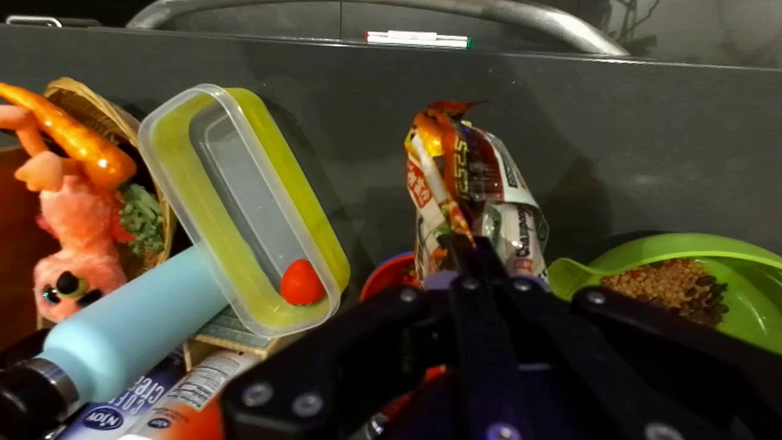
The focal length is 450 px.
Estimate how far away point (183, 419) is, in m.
0.38
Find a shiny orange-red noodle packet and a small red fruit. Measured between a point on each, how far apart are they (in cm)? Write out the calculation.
Shiny orange-red noodle packet: pixel (455, 170), depth: about 17.8 cm
Small red fruit: pixel (303, 282), depth: about 44.1 cm
Difference across the image: about 13.8 cm
Depth difference = 44.1 - 17.8 = 26.3 cm
Total distance = sqrt(difference across the image^2 + depth difference^2) = sqrt(13.8^2 + 26.3^2) = 29.7 cm
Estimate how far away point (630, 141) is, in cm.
35.0
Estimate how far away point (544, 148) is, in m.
0.37
